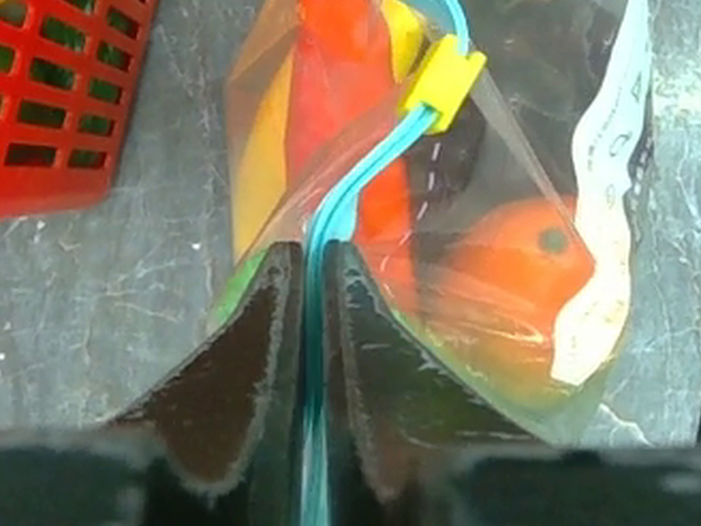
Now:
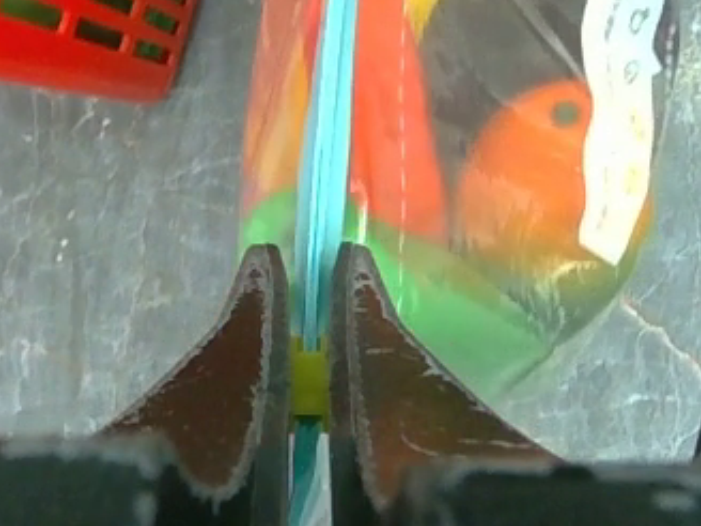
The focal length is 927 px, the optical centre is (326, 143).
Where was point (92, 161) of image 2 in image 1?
[28, 267]
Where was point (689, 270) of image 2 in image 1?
[659, 362]
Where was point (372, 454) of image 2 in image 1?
on the gripper
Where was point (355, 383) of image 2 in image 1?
on the gripper
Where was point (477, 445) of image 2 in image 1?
on the gripper
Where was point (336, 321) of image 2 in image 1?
on the gripper
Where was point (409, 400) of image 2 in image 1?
on the gripper
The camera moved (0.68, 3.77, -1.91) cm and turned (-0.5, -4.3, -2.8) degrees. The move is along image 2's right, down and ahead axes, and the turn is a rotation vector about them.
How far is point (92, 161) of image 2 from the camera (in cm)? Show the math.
Same point in image 1: (28, 267)
Lens distortion: small
Corrected for the turn = (28, 267) rotated by (0.5, 4.3, 2.8) degrees = (98, 244)
Disparity in y = 244 - 161 = 83 px
Pixels from centre = 244 - 143 = 101 px
Depth = (focal length * move down - pixels from centre * move ahead) / disparity = (927 * 3.77 - 101 * (-1.91)) / 83 = (3494.79 - (-192.91)) / 83 = 3687.7 / 83 = 44.4 cm
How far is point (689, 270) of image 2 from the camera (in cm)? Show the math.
Same point in image 1: (659, 362)
Lens distortion: small
Corrected for the turn = (659, 362) rotated by (0.5, 4.3, 2.8) degrees = (728, 378)
Disparity in y = 378 - 270 = 108 px
Pixels from centre = 378 - 143 = 235 px
Depth = (focal length * move down - pixels from centre * move ahead) / disparity = (927 * 3.77 - 235 * (-1.91)) / 108 = (3494.79 - (-448.85)) / 108 = 3943.64 / 108 = 36.5 cm
